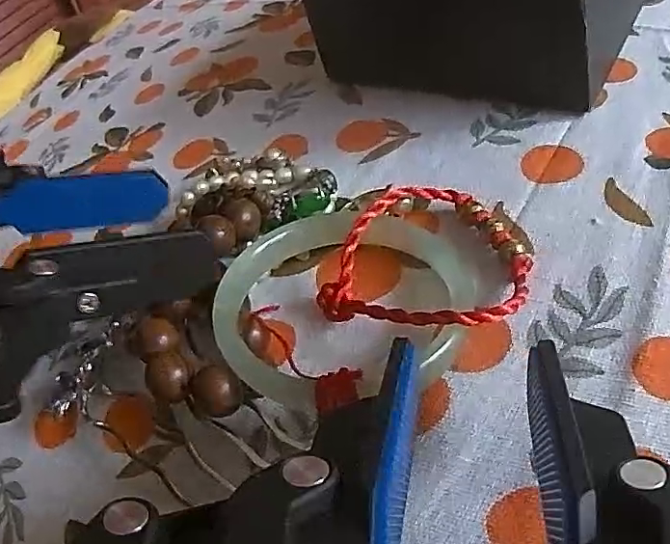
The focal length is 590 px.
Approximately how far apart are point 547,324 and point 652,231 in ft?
0.150

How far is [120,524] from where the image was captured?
73 mm

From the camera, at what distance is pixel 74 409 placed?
182mm

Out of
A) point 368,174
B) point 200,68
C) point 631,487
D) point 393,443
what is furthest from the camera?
point 200,68

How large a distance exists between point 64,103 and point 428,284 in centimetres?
31.6

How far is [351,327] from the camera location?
17.0cm

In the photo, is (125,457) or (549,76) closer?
(125,457)

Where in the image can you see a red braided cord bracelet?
(438, 257)

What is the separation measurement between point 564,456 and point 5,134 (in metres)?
0.420

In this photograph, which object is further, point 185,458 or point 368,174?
point 368,174

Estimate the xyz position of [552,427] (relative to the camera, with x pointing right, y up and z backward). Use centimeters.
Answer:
(3.5, -2.6, -9.1)

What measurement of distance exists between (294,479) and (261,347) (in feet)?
0.291

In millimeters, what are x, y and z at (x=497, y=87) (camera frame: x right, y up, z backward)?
(61, 71, -214)

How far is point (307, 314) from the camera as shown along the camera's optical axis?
7.04 inches

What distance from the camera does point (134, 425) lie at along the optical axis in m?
0.170

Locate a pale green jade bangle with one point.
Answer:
(245, 281)

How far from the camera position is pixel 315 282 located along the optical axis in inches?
7.32

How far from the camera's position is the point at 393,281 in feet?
0.580

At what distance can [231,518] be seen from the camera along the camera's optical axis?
0.241 feet
